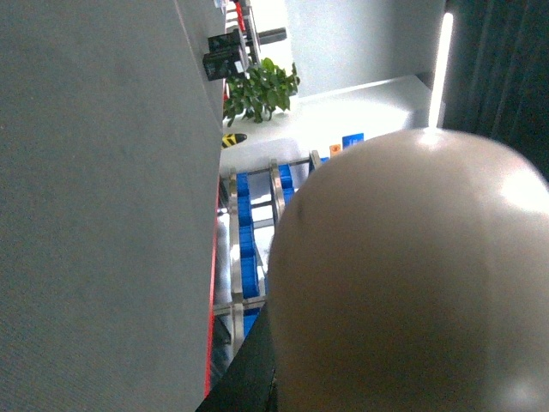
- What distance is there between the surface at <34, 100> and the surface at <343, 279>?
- 36.8cm
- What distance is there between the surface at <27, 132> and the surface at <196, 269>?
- 43.5cm
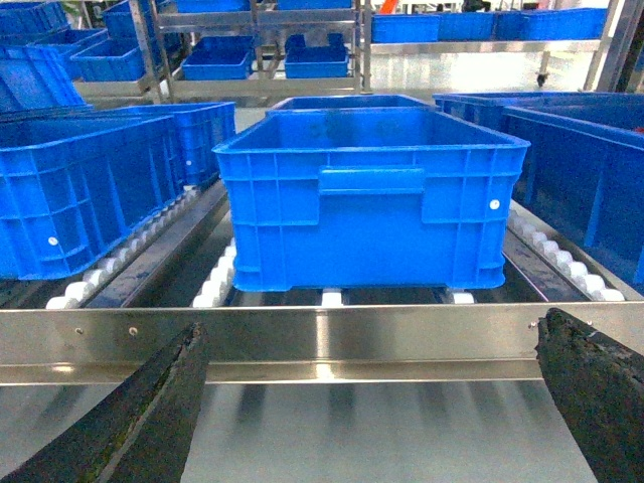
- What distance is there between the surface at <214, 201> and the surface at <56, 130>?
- 40.1cm
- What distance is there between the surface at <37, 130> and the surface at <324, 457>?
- 87.6cm
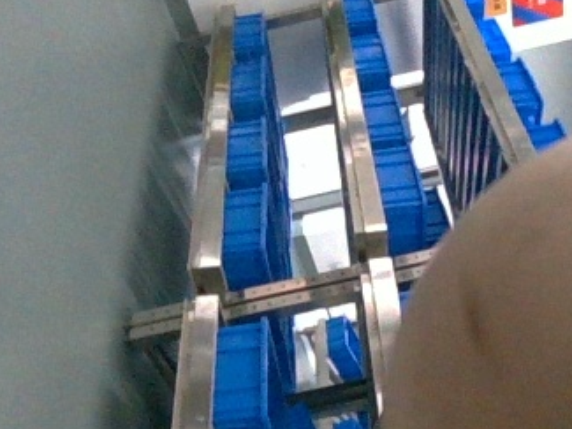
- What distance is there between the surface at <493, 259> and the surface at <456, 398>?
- 1.5cm
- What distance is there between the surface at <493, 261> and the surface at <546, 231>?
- 0.7cm
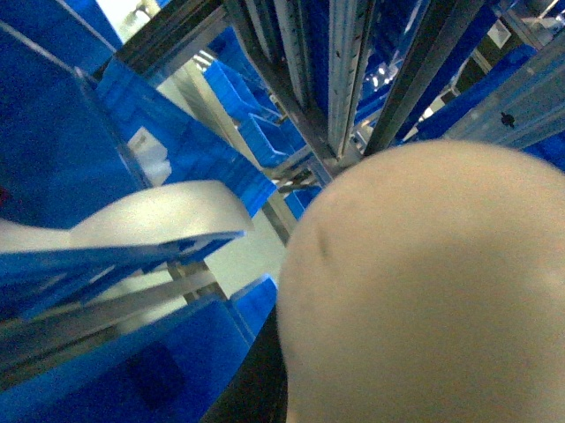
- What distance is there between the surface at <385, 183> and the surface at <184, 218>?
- 51.4cm
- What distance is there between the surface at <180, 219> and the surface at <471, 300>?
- 52.6cm
